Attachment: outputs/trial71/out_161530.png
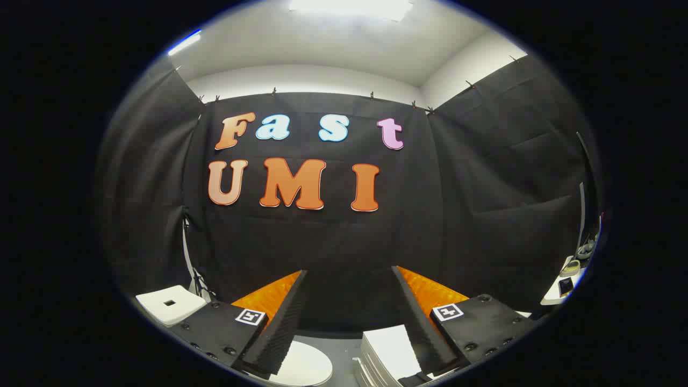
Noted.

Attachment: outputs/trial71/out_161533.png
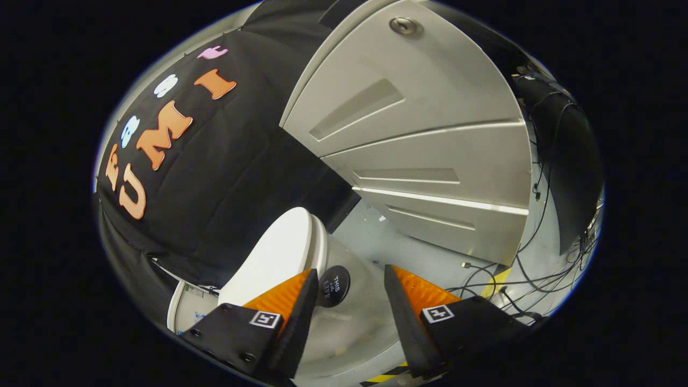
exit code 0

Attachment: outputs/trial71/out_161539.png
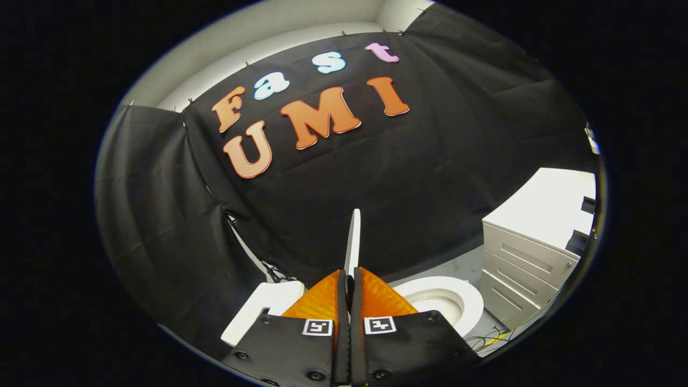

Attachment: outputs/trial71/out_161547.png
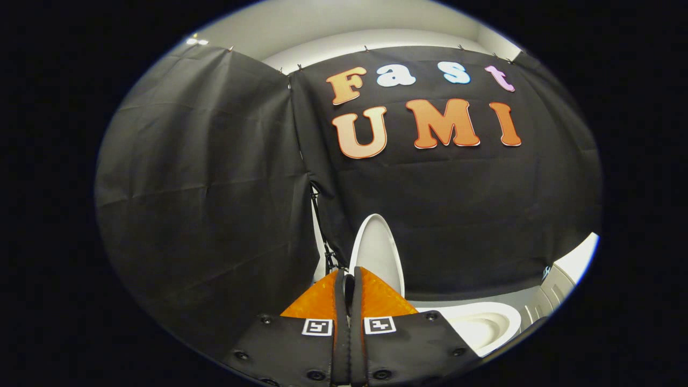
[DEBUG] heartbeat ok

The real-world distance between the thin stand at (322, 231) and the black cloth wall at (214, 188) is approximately 91.3 centimetres.
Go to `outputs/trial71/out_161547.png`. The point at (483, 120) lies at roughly 71.7 centimetres from the camera.
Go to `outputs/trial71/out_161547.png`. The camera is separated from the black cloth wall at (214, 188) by 63.5 centimetres.
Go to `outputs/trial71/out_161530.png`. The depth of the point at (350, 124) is 118.8 centimetres.
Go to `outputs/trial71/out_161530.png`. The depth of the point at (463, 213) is 99.1 centimetres.
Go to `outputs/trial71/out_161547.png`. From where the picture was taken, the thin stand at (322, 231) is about 137.9 centimetres away.
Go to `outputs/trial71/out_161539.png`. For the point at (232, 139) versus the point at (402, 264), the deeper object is the point at (402, 264).
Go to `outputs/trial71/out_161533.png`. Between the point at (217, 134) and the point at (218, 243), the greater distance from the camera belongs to the point at (218, 243).
